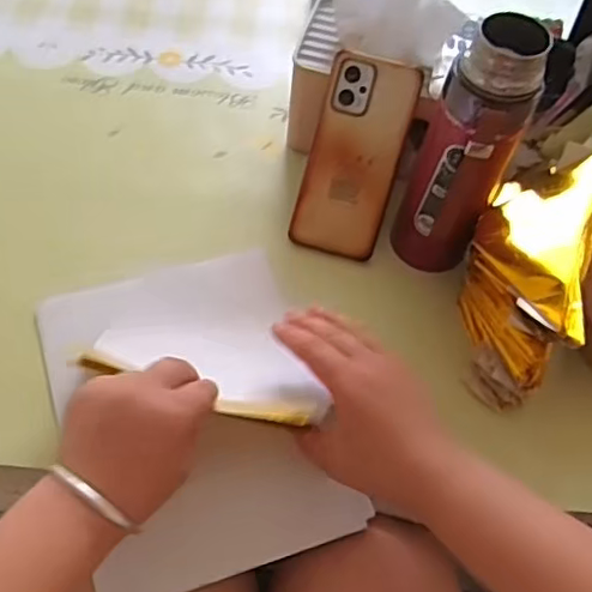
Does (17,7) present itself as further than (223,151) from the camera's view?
Yes

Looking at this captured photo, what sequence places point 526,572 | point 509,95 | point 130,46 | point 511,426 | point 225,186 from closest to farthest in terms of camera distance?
1. point 526,572
2. point 509,95
3. point 511,426
4. point 225,186
5. point 130,46

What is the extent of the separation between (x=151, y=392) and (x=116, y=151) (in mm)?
345

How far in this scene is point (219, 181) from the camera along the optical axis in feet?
2.133

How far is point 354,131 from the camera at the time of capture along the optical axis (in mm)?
578

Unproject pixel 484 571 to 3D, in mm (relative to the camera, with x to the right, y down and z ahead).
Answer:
(106, 156, 385)

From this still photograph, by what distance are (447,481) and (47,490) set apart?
232 millimetres

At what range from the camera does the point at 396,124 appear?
57.4 centimetres

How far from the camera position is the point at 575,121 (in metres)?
0.588

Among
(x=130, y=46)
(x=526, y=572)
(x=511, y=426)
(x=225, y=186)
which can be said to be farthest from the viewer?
(x=130, y=46)

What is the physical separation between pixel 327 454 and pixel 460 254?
0.731 ft

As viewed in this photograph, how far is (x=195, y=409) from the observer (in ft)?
1.351

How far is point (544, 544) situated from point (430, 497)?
66mm

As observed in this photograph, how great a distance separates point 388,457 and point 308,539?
0.344 ft

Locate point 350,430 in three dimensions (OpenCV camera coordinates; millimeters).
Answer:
(34, 84, 425)

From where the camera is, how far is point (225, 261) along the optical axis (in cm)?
57.1

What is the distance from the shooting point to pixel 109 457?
15.20 inches

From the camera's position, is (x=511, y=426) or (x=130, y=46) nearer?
(x=511, y=426)

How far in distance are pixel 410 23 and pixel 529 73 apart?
7.24 inches

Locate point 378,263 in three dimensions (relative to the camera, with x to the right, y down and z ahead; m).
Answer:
(0.072, -0.029, 0.607)

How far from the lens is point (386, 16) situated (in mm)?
606

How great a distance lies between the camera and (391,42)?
2.014 feet

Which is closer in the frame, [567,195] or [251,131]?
[567,195]
